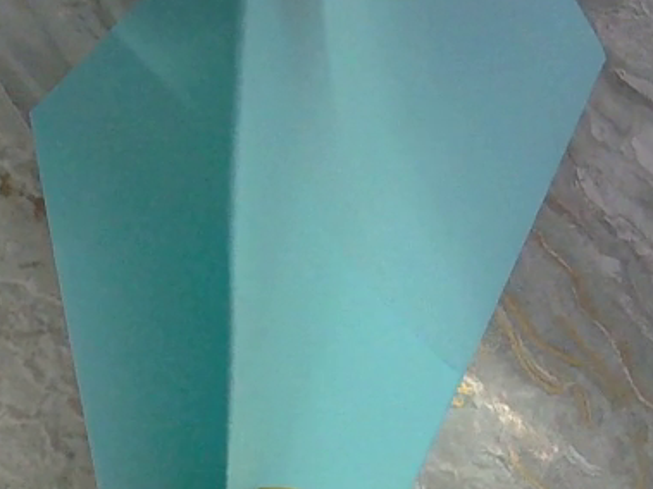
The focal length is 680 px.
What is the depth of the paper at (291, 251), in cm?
13.3
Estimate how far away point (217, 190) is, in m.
0.13
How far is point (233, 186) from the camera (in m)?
0.13
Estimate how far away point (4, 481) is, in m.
0.11
